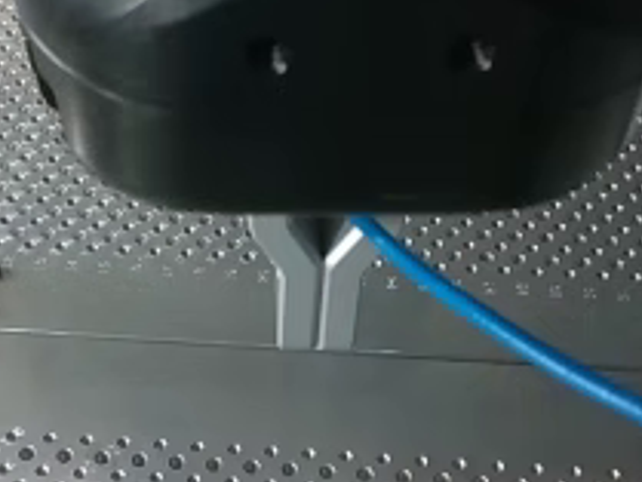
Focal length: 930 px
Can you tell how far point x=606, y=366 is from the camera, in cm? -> I'd say 54.9 cm.
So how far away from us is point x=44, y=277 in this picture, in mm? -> Close to 561 mm.
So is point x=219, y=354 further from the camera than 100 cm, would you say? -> No.
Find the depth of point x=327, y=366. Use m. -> 0.532 m, roughly.
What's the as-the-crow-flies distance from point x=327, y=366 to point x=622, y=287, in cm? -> 19.4 cm or so.
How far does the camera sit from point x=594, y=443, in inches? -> 20.2 in.
